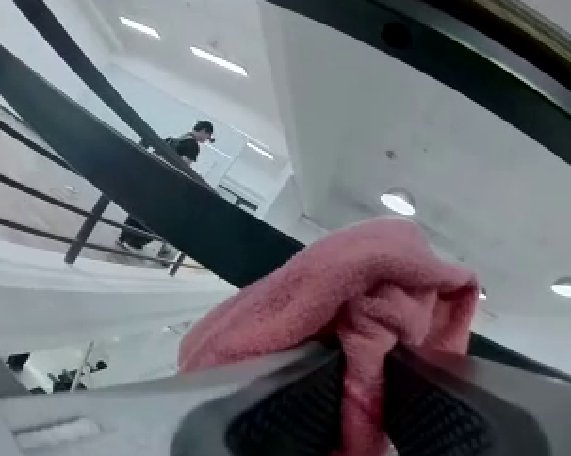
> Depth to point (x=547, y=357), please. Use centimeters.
361.5
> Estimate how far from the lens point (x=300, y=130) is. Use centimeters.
318.2
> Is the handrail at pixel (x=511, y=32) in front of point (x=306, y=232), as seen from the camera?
Yes
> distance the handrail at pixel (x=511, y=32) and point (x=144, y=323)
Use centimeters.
245.3
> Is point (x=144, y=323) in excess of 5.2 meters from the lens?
No
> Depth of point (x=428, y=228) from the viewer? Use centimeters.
461.4
